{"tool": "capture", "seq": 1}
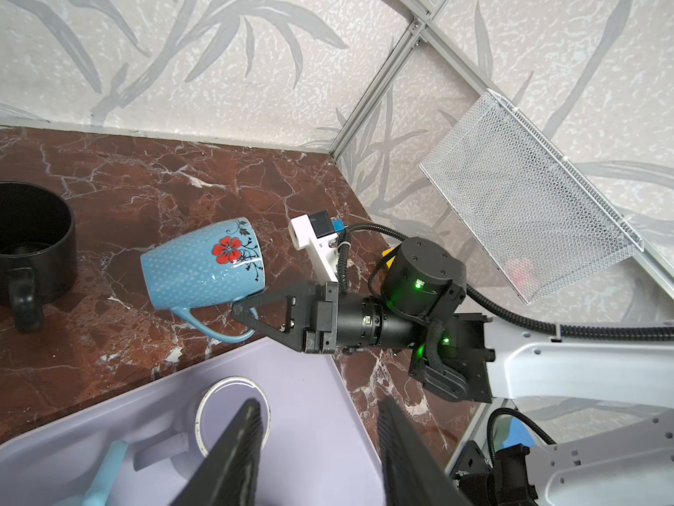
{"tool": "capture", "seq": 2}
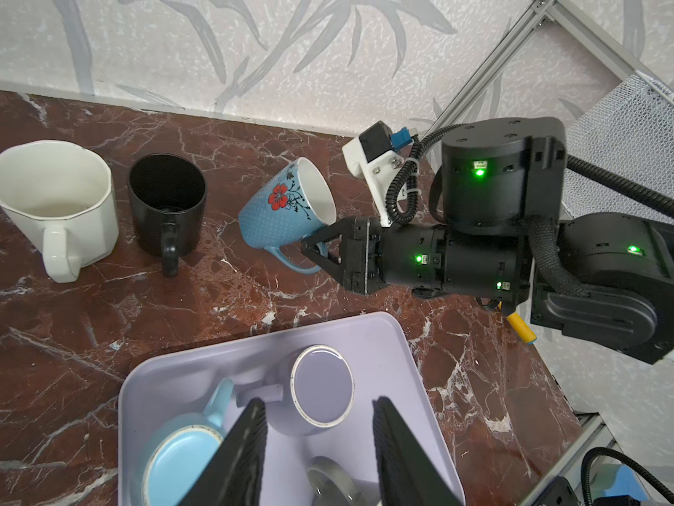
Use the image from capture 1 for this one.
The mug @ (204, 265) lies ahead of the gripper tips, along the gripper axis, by 6.7 inches.
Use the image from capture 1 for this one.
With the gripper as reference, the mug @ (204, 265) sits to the left.
